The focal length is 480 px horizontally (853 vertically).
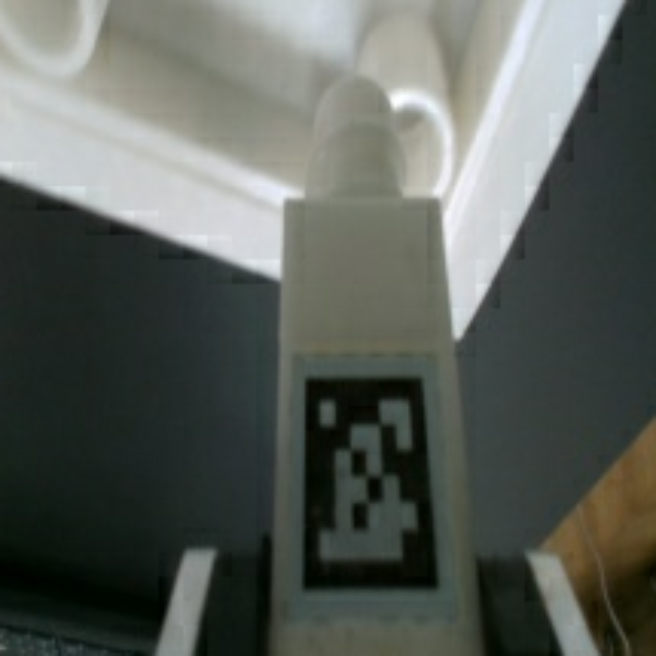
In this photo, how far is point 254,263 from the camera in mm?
181

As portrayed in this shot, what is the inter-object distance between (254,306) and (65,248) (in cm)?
8.5

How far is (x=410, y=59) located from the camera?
15.8 centimetres

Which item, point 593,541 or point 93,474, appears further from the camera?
point 593,541

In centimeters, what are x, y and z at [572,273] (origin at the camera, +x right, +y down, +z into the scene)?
(11.3, -1.4, 22.3)

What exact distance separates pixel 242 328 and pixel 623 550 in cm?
196.4

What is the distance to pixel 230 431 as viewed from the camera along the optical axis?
0.28m

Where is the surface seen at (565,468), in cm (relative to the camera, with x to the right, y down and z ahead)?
(14.8, 4.9, 29.9)

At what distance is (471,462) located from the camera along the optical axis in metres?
0.30

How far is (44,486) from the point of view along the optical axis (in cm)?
31.7

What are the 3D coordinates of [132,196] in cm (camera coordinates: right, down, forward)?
(-6.7, -2.5, 16.8)

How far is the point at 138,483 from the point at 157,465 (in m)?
0.02

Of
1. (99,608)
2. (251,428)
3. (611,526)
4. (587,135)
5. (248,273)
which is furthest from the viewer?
(611,526)

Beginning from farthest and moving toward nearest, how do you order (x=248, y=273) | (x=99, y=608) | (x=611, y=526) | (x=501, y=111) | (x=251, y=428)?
(x=611, y=526) > (x=99, y=608) > (x=251, y=428) > (x=248, y=273) > (x=501, y=111)

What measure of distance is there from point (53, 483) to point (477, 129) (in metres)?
0.29

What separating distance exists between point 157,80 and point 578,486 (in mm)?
282

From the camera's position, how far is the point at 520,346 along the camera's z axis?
24.6cm

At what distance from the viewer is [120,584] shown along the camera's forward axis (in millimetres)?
387

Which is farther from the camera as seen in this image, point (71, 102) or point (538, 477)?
point (538, 477)

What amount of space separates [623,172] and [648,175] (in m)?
0.01

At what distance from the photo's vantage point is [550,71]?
144 millimetres

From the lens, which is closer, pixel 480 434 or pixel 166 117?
pixel 166 117

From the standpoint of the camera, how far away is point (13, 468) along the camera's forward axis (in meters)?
0.31
